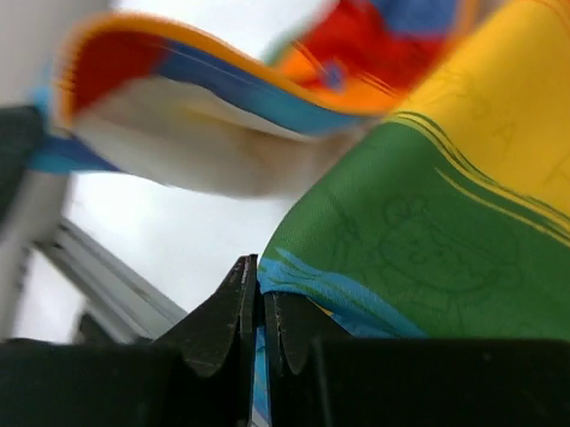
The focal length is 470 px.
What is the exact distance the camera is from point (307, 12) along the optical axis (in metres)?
0.378

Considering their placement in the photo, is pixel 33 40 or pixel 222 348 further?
pixel 33 40

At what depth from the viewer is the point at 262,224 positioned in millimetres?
390

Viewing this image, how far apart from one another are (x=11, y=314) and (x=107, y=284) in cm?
29.6

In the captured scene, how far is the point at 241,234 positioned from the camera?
404mm

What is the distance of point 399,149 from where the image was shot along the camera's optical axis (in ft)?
0.493

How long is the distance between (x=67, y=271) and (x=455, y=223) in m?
0.591

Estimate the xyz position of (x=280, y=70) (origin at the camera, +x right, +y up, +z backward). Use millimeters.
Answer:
(-4, 109, -358)

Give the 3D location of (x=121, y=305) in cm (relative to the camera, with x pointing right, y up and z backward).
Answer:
(-19.0, -10.7, -54.4)

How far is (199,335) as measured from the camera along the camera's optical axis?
84 millimetres

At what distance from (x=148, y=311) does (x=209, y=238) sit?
5.45 inches

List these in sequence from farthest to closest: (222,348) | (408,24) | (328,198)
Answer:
1. (408,24)
2. (328,198)
3. (222,348)

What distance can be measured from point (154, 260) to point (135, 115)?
0.307 metres

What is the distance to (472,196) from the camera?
164 millimetres

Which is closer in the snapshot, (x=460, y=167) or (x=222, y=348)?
(x=222, y=348)

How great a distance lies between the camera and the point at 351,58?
1.035ft

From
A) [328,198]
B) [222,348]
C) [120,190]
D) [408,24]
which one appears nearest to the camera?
[222,348]

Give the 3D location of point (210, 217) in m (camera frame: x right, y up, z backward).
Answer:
(-0.069, -0.004, -0.434)

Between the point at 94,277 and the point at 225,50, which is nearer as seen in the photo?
the point at 225,50

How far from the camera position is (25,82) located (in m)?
0.658

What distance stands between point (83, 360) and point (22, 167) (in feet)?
0.582

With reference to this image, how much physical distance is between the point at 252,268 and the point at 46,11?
68.5cm

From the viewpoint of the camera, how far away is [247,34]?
0.426 m
